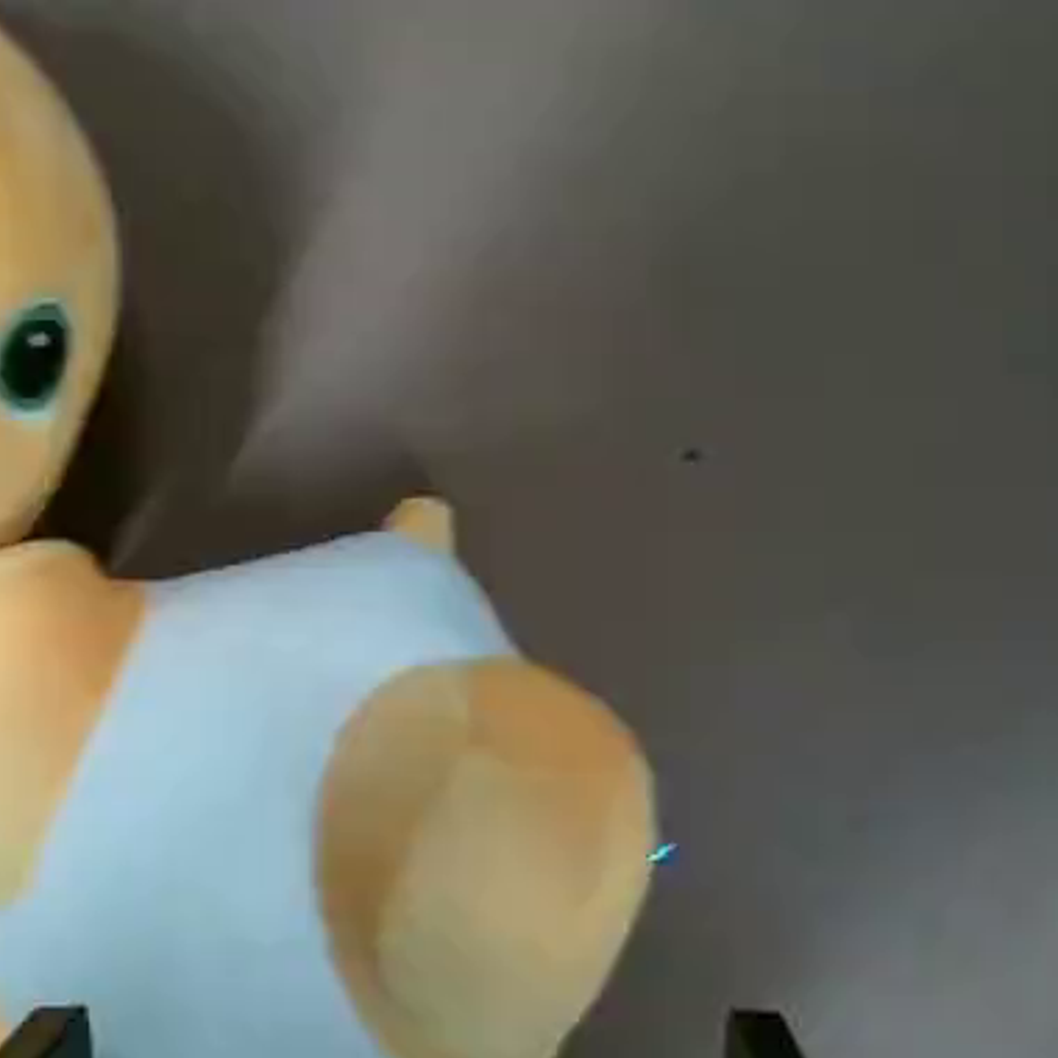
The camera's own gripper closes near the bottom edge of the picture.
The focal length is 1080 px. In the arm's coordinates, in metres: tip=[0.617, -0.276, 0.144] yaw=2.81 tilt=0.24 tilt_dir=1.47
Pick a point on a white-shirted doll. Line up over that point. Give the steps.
White-shirted doll: at (277, 892)
Spot straight below the gripper: (416, 975)
Gap right in the image: about -0.024 m
Gap up in the image: about 0.003 m
Image right, in the arm's axes = (cos(yaw), sin(yaw)) = (cos(2.81), sin(2.81)) = (-0.946, 0.326)
Image up, in the arm's axes = (-sin(yaw), cos(yaw)) = (-0.326, -0.946)
Move = gap right * image right + gap up * image up = -0.024 * (-0.946, 0.326) + 0.003 * (-0.326, -0.946) = (0.022, -0.011) m
Goal = tip + move = (0.617, -0.276) + (0.022, -0.011) = (0.639, -0.287) m
Distance to move = sqrt(0.022^2 + (-0.011)^2) = 0.025 m
Lined up to begin with (within 0.02 m)? 0.025 >= 0.02, so no
